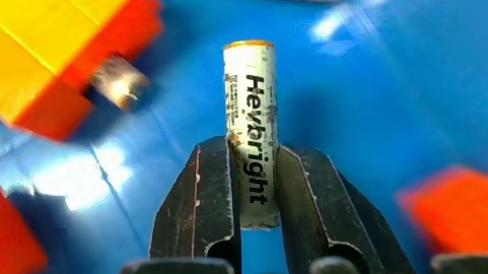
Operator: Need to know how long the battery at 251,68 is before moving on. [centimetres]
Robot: Around 5.2cm long.
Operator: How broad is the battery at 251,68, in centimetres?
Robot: Around 1.4cm, I'd say.
